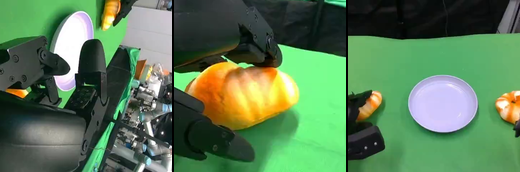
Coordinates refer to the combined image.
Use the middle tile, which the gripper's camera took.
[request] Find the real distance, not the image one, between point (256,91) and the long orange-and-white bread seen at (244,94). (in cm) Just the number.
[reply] 1.1
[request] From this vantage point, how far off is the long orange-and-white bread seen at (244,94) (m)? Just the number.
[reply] 0.139
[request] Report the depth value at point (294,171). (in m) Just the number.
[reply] 0.136
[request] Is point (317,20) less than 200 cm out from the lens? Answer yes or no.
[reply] yes
